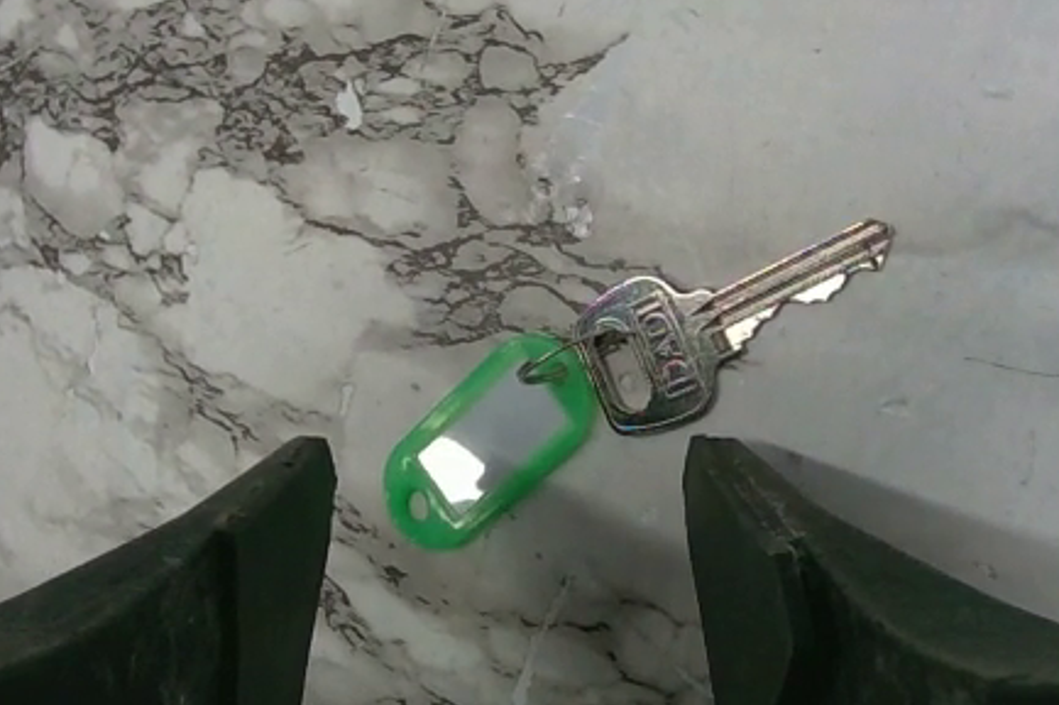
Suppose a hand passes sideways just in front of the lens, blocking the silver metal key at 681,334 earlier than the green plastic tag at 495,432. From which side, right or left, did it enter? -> right
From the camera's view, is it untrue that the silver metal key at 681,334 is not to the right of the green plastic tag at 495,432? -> yes
